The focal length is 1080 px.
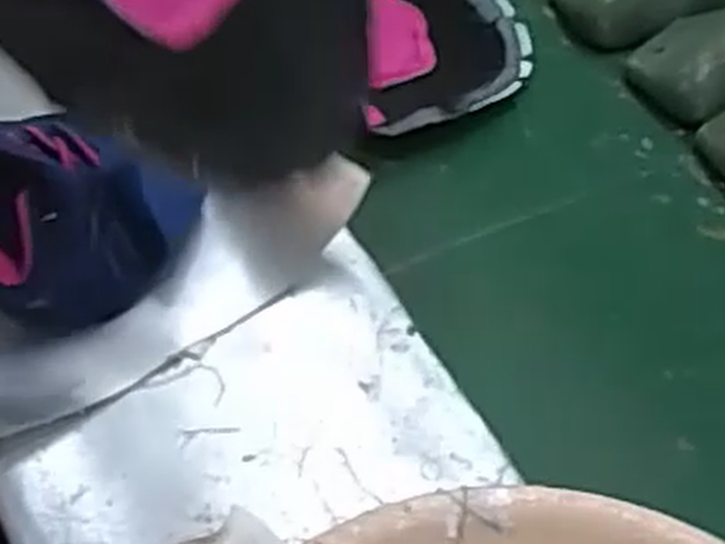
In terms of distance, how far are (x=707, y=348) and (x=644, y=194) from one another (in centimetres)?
13.5

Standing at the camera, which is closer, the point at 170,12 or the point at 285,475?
the point at 170,12

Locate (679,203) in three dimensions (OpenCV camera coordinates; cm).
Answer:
(22.6, -4.9, 78.1)

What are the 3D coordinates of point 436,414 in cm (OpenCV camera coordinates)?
(4.2, 8.0, 61.4)

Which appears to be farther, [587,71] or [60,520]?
[587,71]

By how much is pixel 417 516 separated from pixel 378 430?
16.0 centimetres

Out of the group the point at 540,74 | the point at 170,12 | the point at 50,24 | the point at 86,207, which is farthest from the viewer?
the point at 540,74

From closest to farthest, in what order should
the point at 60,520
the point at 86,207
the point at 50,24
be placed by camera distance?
the point at 50,24
the point at 60,520
the point at 86,207

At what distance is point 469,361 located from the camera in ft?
2.212

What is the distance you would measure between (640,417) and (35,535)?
1.167 ft

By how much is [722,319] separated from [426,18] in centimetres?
31.6

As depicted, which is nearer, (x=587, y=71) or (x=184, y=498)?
(x=184, y=498)

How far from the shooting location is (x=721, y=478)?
0.639 meters

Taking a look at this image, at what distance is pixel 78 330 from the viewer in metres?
0.626

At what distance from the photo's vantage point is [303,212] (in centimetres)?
66.7

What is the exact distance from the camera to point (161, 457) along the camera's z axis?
587 mm

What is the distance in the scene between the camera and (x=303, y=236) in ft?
2.192

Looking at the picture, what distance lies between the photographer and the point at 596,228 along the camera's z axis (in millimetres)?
757

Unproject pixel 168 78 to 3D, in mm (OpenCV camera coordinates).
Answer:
(-72, -71, 396)

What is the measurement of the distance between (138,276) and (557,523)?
305 mm

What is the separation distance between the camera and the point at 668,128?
0.820 metres

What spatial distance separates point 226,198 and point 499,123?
0.769 feet

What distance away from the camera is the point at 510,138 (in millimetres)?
796
